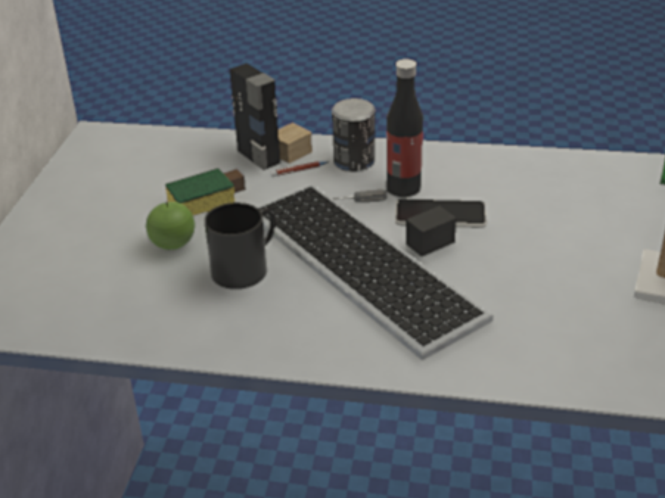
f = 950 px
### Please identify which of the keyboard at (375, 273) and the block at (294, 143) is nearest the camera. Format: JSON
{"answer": "keyboard"}

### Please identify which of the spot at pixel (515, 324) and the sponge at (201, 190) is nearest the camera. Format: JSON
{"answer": "spot at pixel (515, 324)"}

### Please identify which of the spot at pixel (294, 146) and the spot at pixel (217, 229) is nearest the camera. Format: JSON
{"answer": "spot at pixel (217, 229)"}

